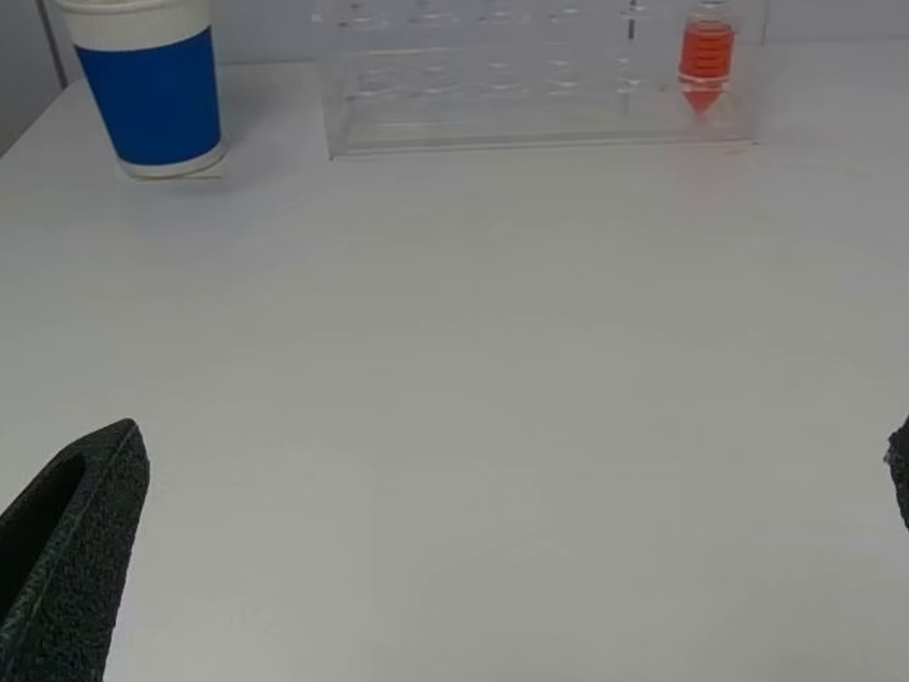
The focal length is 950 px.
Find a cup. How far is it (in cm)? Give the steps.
Position in the image: (135, 9)
Edge pixels: (90, 83), (213, 59)
Size in pixels = √((213 - 90)² + (83 - 59)²) = 125 px
Real size ≈ 6.5 cm
Depth = focal length · real size / size in pixels = 950 · 6.5 / 125 = 49.4 cm
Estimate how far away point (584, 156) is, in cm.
52.5
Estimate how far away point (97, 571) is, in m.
0.105
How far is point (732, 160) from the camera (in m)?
0.512
